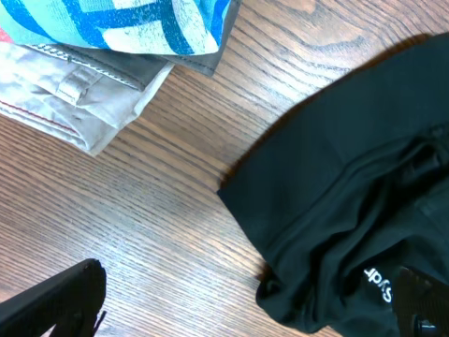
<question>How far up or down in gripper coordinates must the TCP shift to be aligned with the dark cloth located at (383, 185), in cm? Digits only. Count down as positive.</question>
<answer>3.3</answer>
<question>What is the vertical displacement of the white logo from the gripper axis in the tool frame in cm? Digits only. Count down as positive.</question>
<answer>8.8</answer>
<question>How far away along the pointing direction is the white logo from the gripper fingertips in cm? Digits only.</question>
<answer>8.3</answer>
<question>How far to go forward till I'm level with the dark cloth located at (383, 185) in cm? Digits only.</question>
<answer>11.7</answer>
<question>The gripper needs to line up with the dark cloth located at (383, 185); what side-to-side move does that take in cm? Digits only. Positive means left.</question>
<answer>-9.4</answer>
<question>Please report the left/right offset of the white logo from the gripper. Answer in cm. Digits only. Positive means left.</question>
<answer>-8.7</answer>
